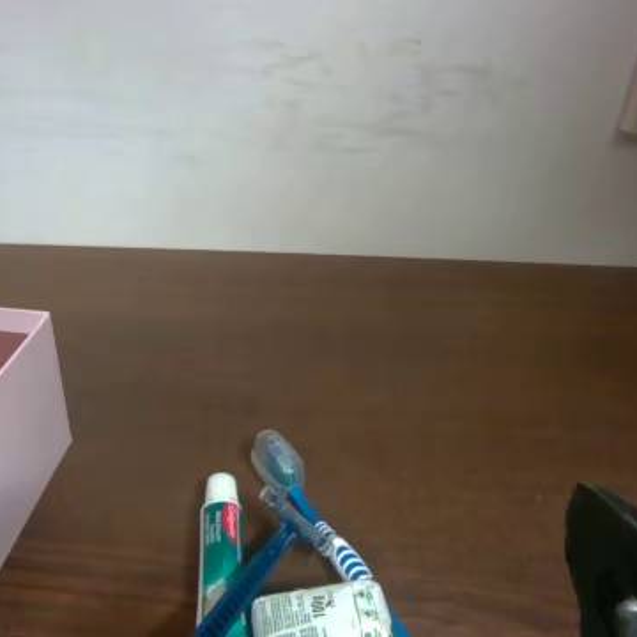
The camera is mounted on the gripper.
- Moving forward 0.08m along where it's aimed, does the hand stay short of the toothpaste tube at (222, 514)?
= yes
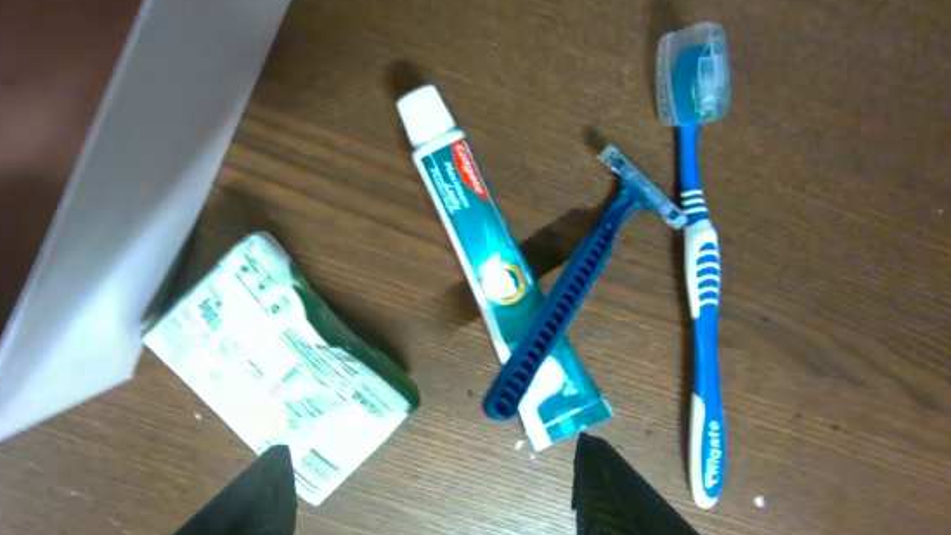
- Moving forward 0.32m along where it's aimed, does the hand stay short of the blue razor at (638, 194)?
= no
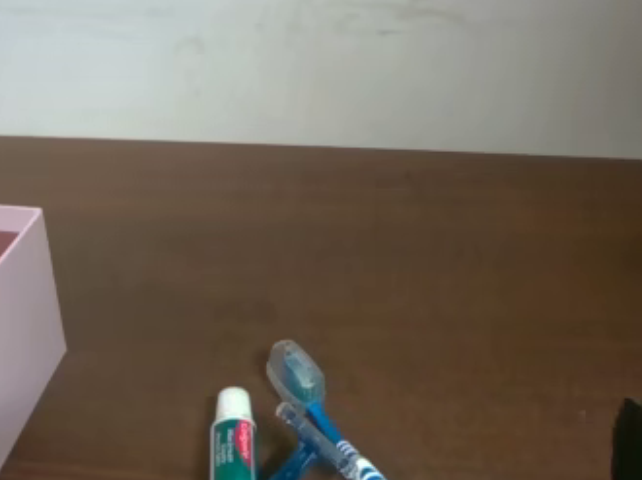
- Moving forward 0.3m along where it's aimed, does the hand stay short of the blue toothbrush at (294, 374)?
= no
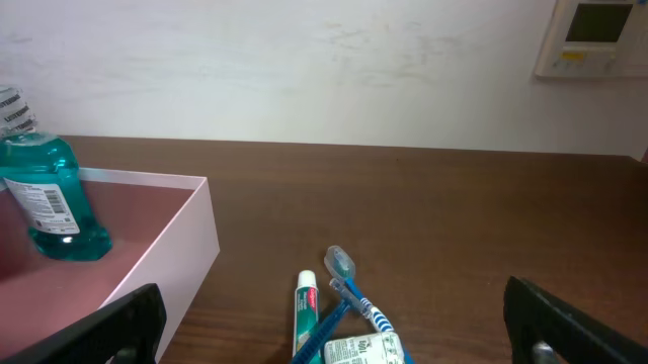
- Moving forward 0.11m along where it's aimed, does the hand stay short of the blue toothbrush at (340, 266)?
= yes
